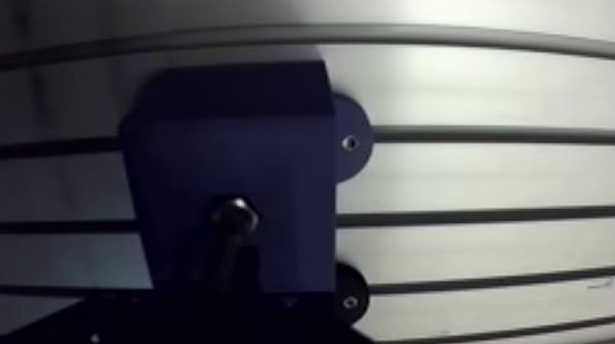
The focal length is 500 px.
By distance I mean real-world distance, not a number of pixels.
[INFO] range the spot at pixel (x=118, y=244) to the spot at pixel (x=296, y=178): 0.15 metres.
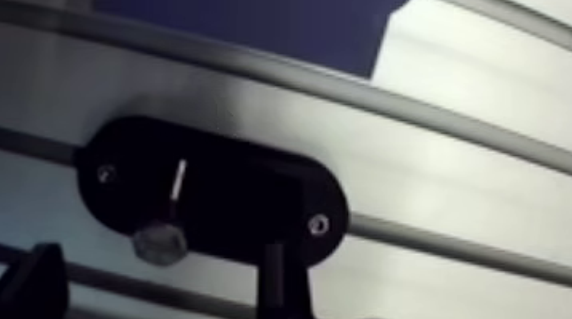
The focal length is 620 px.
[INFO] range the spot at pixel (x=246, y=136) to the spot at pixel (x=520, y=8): 0.12 metres.
